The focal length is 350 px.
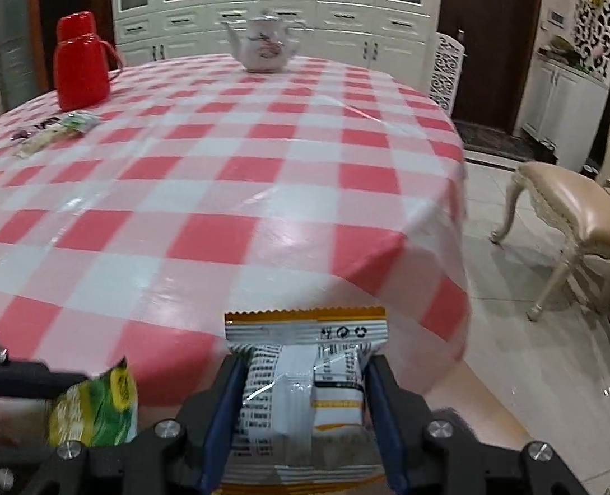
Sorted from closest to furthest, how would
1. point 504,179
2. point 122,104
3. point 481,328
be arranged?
point 122,104 < point 481,328 < point 504,179

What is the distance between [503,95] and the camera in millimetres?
2849

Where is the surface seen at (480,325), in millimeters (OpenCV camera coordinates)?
(640, 274, 1117)

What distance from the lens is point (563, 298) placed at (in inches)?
48.46

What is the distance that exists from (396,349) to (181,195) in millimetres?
218

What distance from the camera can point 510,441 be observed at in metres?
0.356

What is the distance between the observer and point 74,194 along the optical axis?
0.968ft

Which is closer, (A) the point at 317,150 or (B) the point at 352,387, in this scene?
(B) the point at 352,387

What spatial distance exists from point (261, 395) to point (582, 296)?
1.778 m

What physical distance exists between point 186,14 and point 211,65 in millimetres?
1693

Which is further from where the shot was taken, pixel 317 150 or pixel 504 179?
pixel 504 179

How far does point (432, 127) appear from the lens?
0.461m

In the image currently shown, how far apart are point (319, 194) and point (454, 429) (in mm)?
235

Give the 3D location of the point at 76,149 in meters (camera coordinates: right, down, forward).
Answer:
(-0.323, -0.146, 0.399)

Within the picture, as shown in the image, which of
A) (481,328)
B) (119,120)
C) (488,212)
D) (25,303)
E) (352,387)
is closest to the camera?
(352,387)

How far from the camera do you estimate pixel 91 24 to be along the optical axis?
1.784 feet

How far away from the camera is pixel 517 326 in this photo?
1111 millimetres

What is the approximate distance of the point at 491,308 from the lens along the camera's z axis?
1.180 m

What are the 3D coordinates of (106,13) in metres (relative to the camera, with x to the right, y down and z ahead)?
(-1.535, -1.884, 1.906)

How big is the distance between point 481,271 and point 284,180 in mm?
1312

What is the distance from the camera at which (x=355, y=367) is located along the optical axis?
0.100 metres

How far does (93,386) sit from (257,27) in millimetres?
800

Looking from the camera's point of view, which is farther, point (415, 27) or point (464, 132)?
point (464, 132)
